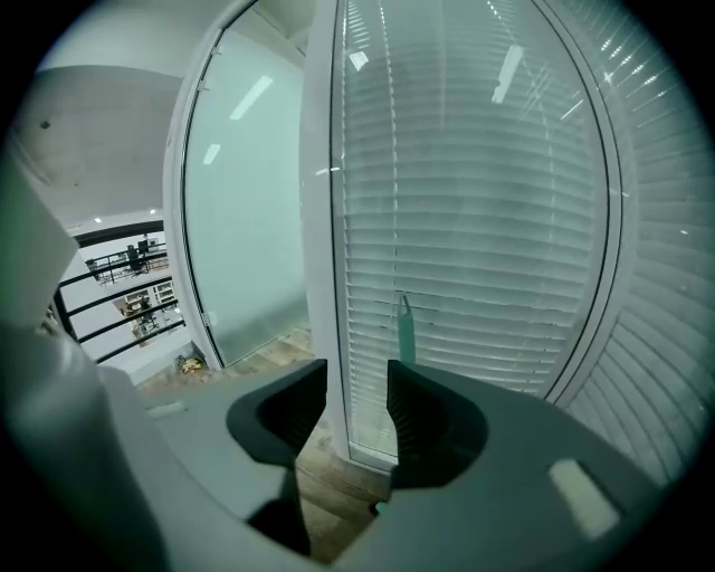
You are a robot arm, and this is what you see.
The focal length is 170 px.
[request] Would pixel (370,356) be farther from the viewpoint than pixel (312,377)? Reply YES or NO.
[reply] YES
[request] does the camera sit more than 440 mm from pixel (237,335)
Reply YES or NO.
[reply] YES
[request] Tell me the distance between the camera and pixel (362,219).
[reply] ~245 mm
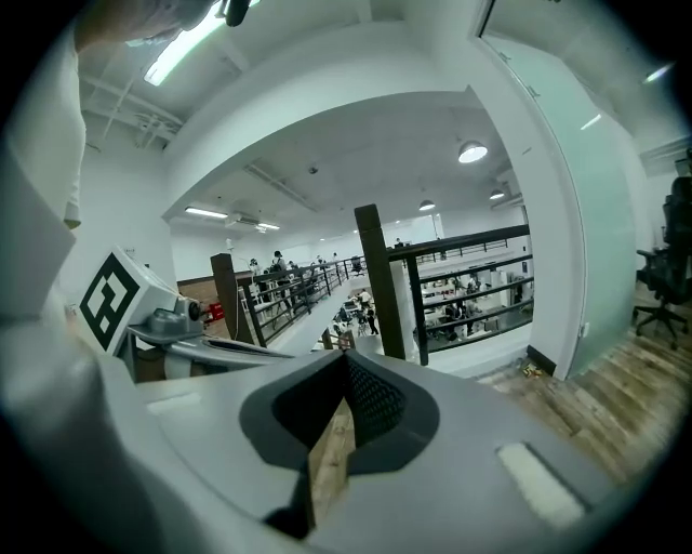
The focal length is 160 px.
[request] Would pixel (443,134) be farther from the viewpoint than pixel (322,229)? Reply YES or NO.
[reply] NO
[request] does the camera sit more than 10000 mm from pixel (384,195)
Reply YES or NO.
[reply] NO
[request] Tell me the distance between the camera and pixel (398,289).
[reply] ~1089 mm
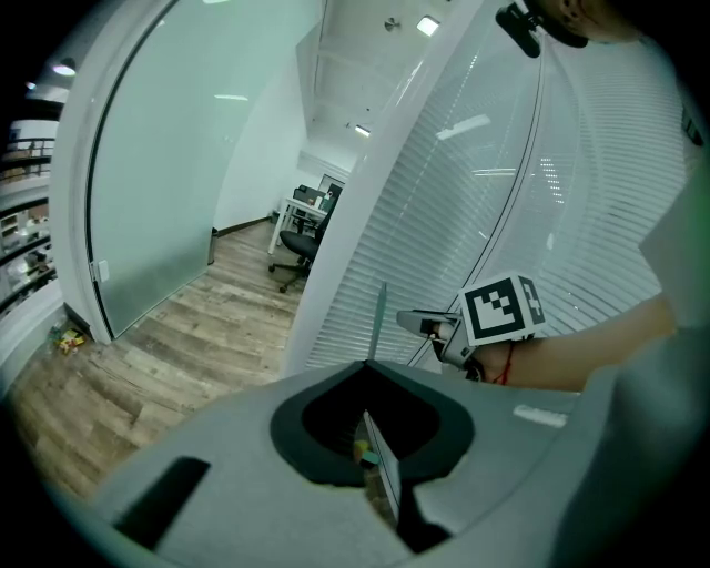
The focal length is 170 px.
[request] Would pixel (270,341) be farther from the viewpoint than pixel (225,377)? Reply YES or NO.
[reply] YES
[request] does the camera sit more than 8000 mm from pixel (300,169)
Reply YES or NO.
[reply] NO
[request] Tell me the distance between the camera and pixel (239,205).
[reply] ~2021 mm
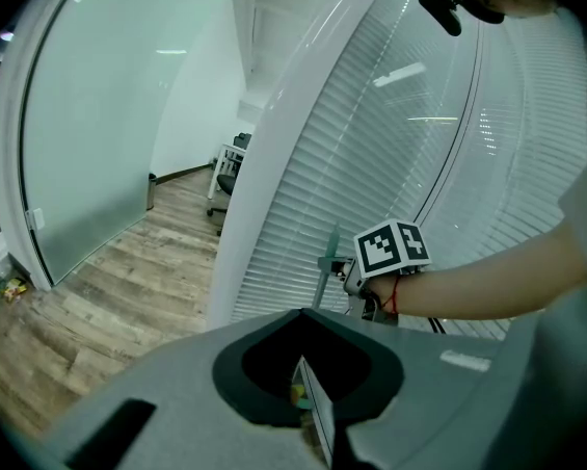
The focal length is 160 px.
[request] Would pixel (316,133) be farther from the viewpoint than pixel (398,236)? Reply YES or NO.
[reply] YES
[request] does the camera sit more than 300 mm from pixel (417,256)
Reply YES or NO.
[reply] NO
[request] Tell me the distance between the camera and pixel (189,110).
[reply] ~1642 mm
